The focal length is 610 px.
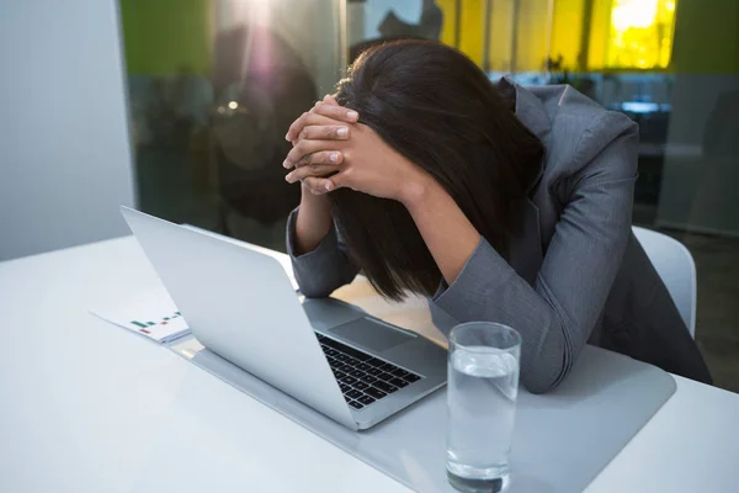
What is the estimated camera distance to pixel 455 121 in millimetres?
816

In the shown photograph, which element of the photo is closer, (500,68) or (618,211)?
(618,211)

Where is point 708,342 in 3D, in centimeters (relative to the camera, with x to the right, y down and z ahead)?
(119, 34, 214)

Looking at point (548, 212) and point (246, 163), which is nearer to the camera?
point (548, 212)

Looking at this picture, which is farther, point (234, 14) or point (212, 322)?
point (234, 14)

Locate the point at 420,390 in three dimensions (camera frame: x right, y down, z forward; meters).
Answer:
(0.06, 0.17, 0.72)

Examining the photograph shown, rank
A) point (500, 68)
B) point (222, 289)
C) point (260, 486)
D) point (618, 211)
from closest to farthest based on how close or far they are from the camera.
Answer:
point (260, 486) < point (222, 289) < point (618, 211) < point (500, 68)

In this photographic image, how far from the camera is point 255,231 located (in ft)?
10.6

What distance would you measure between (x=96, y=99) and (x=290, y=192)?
958mm

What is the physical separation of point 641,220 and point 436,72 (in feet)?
5.25

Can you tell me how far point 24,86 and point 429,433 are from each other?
2582mm

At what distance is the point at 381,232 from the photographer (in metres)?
0.86

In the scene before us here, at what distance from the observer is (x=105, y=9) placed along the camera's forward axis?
8.84 feet

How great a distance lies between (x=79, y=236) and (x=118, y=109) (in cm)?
61

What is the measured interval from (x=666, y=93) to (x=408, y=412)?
1.70 meters

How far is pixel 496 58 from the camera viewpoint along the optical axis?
2.22 meters

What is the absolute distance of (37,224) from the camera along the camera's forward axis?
2678 mm

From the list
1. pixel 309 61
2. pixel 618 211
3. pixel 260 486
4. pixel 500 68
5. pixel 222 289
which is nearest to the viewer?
pixel 260 486

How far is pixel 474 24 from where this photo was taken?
2250mm

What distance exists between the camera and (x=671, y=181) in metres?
2.07

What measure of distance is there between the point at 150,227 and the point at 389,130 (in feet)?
1.05

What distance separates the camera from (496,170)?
863mm

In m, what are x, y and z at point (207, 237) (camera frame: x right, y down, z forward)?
(-0.17, -0.01, 0.62)
